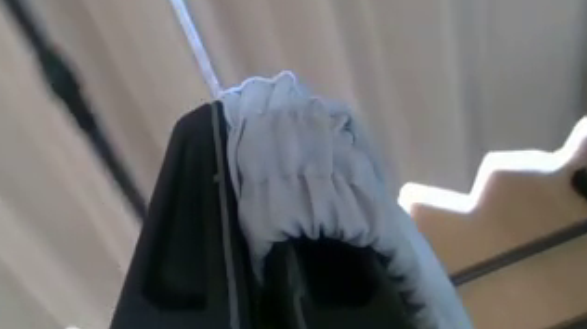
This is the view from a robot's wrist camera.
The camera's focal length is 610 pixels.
Looking at this photo, would you say the surface at column 36, row 186 is nearer to the camera than the surface at column 82, row 305? Answer yes or no.

Yes.

distance camera the surface at column 374, row 60

103.0 centimeters.

Can you tell me which is farther away, the surface at column 502, row 177 or the surface at column 506, row 69?

The surface at column 502, row 177.

How far is the surface at column 500, row 253 from where the picture was taken?

122.5 centimeters.

In this picture, how far from the camera is the surface at column 534, row 97?

120.3 centimeters.

